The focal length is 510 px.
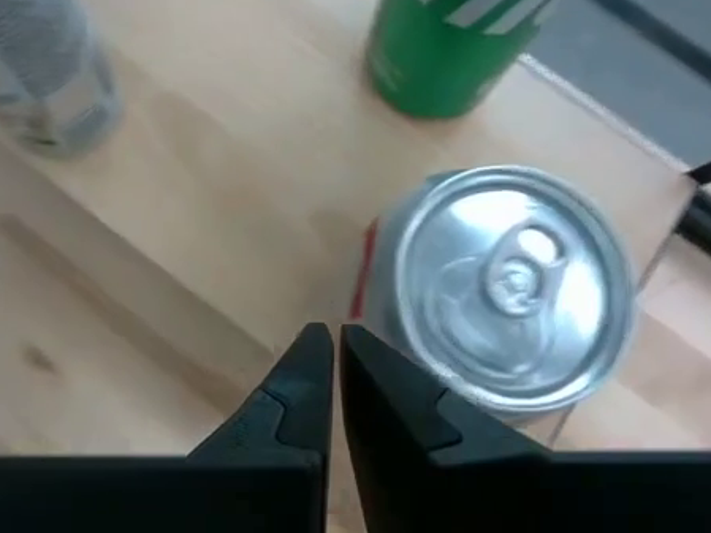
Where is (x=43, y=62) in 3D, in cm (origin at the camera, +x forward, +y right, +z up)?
(16.6, -10.9, 7.1)

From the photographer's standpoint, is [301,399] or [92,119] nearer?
[301,399]

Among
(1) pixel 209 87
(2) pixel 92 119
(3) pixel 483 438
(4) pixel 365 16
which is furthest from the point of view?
(4) pixel 365 16

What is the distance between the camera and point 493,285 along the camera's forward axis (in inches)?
6.32

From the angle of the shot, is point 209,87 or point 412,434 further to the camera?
point 209,87

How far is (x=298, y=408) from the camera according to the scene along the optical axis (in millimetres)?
68

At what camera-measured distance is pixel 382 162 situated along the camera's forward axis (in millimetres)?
248

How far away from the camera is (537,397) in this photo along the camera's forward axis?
157 millimetres

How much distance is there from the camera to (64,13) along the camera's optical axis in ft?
0.530

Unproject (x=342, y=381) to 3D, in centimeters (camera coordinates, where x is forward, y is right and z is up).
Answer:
(9.4, -0.3, -2.1)

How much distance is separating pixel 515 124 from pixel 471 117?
2.3 cm

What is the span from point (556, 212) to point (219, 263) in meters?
0.137

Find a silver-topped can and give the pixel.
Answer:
(513, 291)

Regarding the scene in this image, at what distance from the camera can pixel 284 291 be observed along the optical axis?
0.751ft

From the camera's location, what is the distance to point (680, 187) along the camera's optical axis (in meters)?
0.275

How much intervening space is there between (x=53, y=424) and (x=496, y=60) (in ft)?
0.861

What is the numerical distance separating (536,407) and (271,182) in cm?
14.6

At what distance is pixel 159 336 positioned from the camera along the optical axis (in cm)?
25.8
